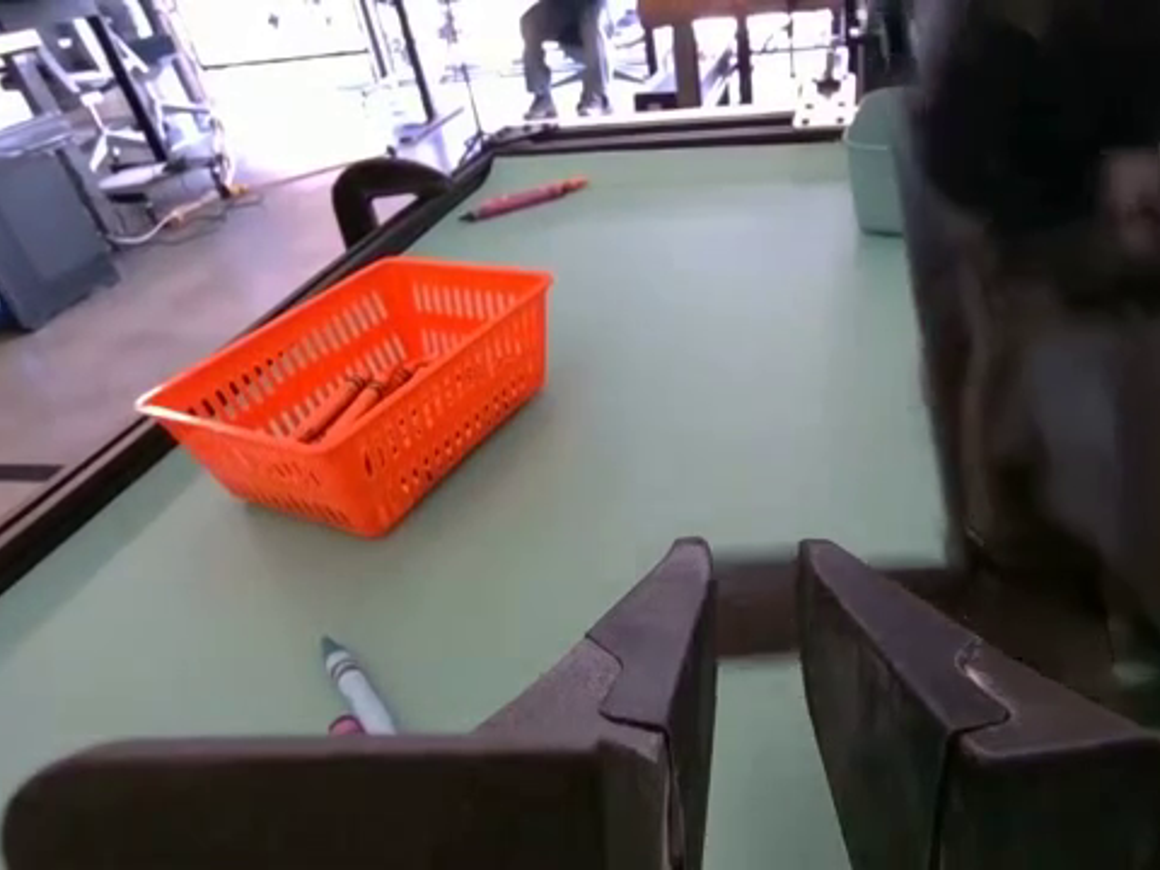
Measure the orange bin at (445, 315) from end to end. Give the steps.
Physical size ≈ 17.3 cm
Opposite edges: (226, 486), (544, 298)
Apparent size = √((544 - 226)² + (486 - 298)²) = 369 px
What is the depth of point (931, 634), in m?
0.076
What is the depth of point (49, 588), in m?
0.340
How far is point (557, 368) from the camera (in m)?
0.453
